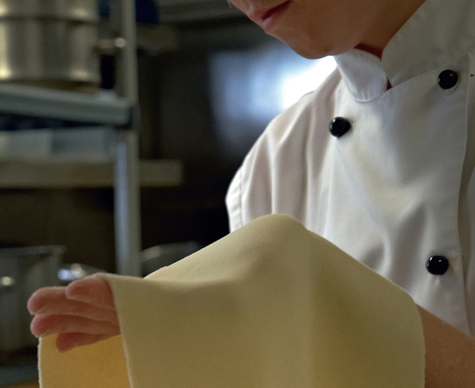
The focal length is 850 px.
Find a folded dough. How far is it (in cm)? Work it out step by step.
Position in the image: (252, 323)
Edge pixels: (41, 338), (415, 310)
Size in the image = √((415 − 41)² + (338 − 310)²) = 375 px
Real size ≈ 34.0 cm
Depth = focal length × real size / size in the image = 850 × 34.0 / 375 = 77.1 cm
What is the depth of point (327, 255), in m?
0.80
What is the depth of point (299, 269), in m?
0.78
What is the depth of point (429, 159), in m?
1.03
